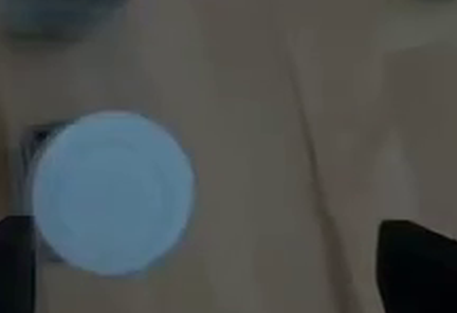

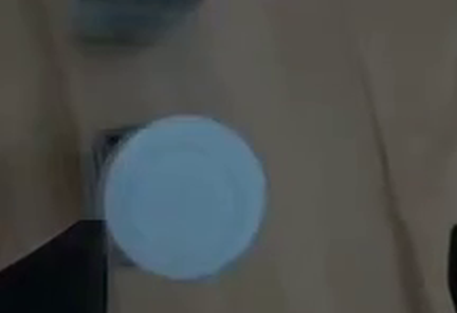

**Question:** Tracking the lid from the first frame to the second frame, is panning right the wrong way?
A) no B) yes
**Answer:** A

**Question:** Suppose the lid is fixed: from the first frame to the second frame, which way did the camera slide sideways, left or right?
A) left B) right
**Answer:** A

